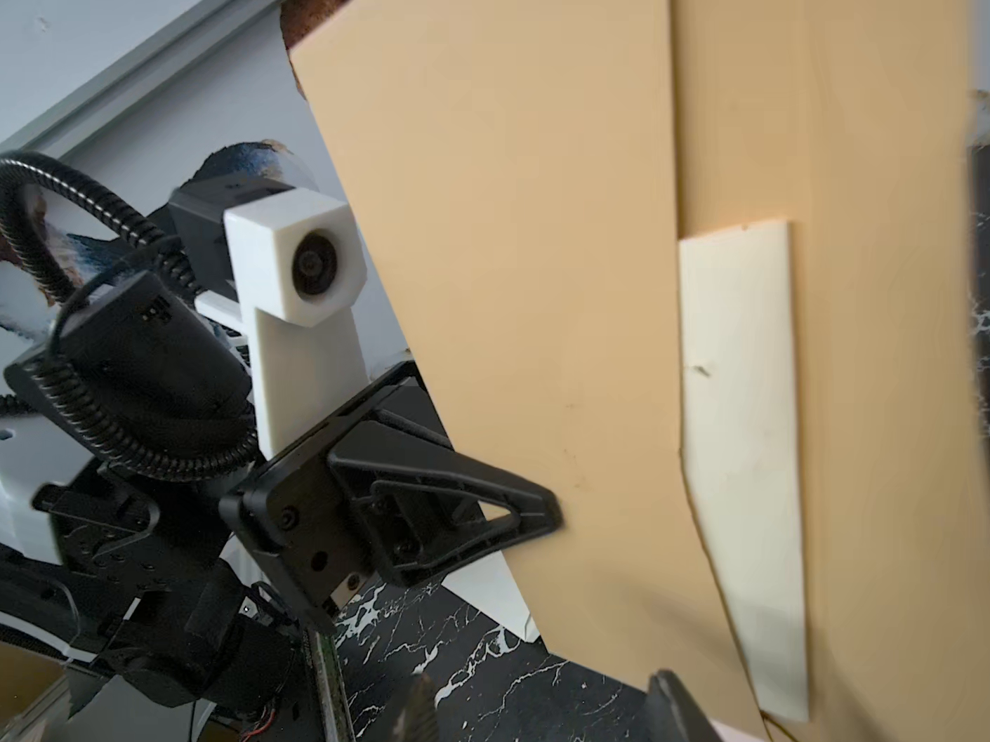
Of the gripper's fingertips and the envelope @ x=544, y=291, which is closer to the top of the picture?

the envelope @ x=544, y=291

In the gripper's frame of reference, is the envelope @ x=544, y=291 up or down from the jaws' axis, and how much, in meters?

up by 0.064

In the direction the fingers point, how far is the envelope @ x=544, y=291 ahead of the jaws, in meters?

0.050

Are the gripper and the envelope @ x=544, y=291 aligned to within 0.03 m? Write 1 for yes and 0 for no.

0

